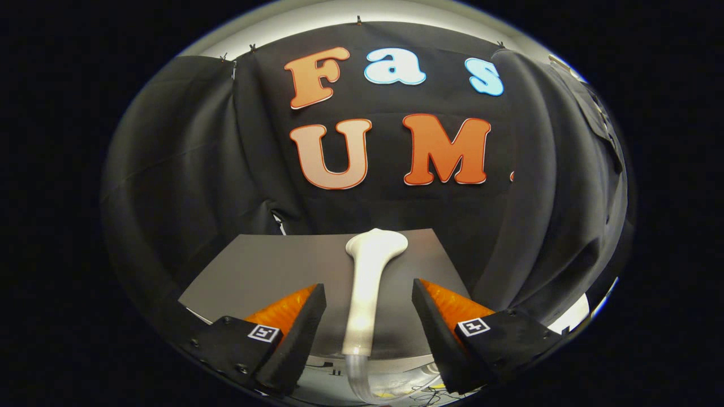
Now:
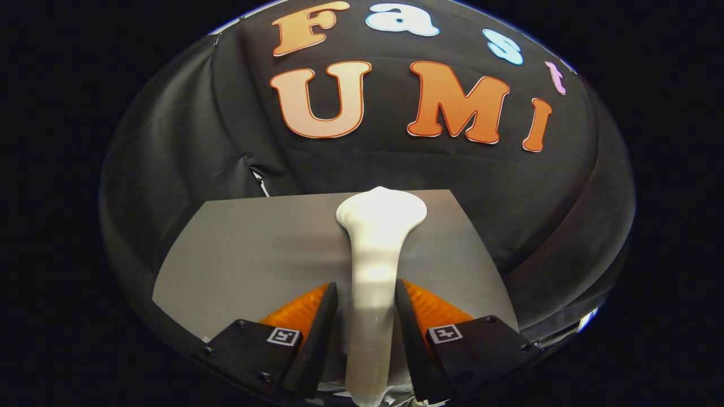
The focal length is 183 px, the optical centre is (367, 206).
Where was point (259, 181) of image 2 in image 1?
[278, 223]
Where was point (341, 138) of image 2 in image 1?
[350, 190]
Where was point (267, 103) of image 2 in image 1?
[286, 152]
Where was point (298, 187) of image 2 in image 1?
[313, 230]
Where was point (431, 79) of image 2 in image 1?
[420, 132]
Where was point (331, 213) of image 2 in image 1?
[341, 247]
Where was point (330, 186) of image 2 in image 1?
[338, 229]
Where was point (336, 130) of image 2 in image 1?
[345, 183]
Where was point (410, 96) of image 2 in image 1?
[404, 149]
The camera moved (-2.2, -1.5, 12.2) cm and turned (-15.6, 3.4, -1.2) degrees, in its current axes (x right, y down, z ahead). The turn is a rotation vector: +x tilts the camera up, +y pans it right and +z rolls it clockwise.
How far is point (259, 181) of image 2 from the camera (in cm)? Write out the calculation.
In image 1: (278, 223)
Lens distortion: too large to triangulate
Depth by eye ≈ 84.7 cm
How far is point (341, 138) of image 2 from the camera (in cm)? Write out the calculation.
In image 1: (350, 190)
Lens distortion: too large to triangulate
Depth by eye ≈ 64.0 cm
